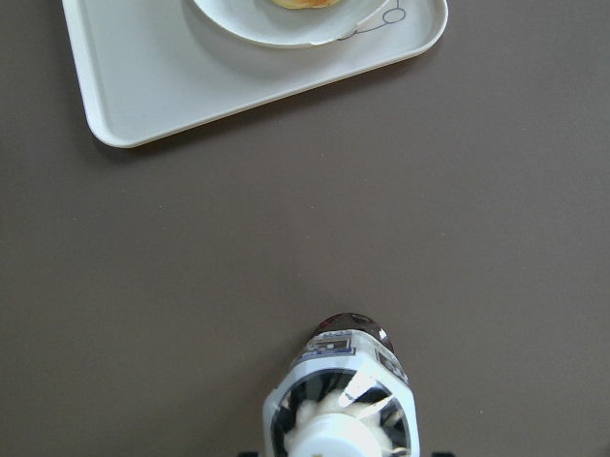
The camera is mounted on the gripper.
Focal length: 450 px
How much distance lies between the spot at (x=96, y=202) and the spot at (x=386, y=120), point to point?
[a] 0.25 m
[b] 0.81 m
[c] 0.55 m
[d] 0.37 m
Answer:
[a]
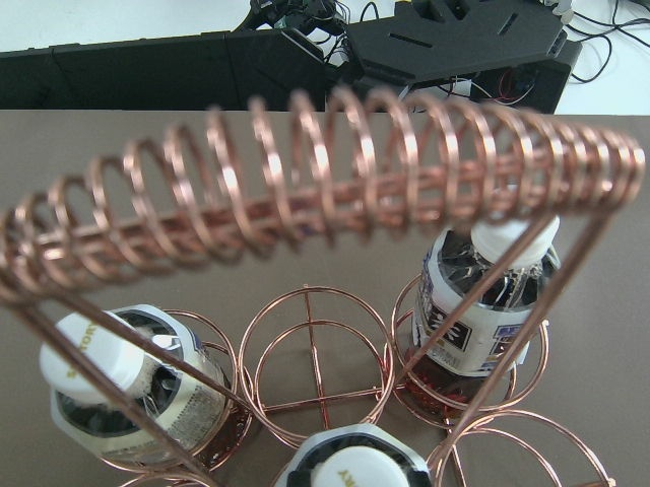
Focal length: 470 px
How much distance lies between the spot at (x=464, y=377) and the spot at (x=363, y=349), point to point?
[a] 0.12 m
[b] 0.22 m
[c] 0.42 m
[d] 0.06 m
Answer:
[a]
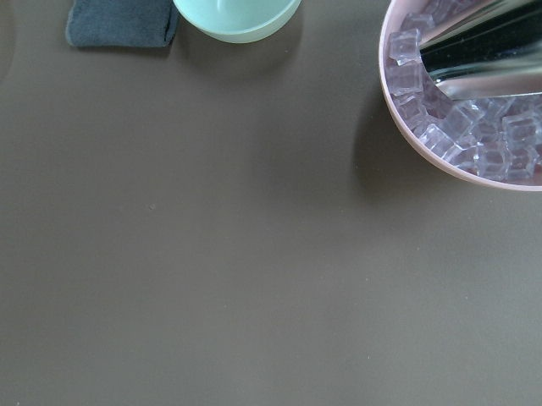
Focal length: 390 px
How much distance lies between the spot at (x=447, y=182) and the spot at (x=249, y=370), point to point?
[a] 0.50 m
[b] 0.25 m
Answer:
[b]
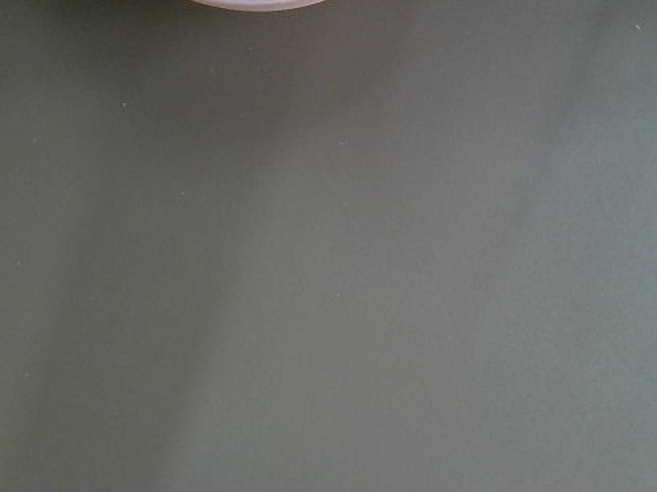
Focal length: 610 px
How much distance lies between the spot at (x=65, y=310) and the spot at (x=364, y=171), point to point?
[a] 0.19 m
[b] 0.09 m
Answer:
[a]
